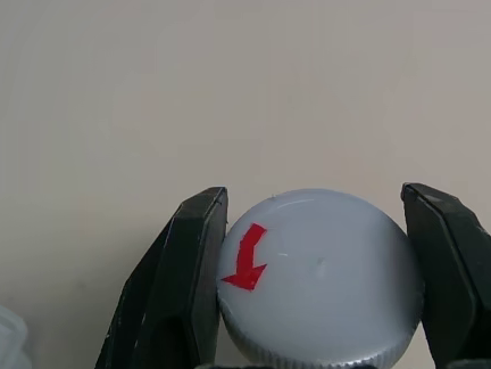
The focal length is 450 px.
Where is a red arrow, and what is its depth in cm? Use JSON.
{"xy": [247, 275], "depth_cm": 10.3}
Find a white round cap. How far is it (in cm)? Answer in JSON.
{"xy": [321, 283], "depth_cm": 10.1}
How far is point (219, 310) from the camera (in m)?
0.10
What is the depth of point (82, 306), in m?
0.17
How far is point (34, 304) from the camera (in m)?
0.17
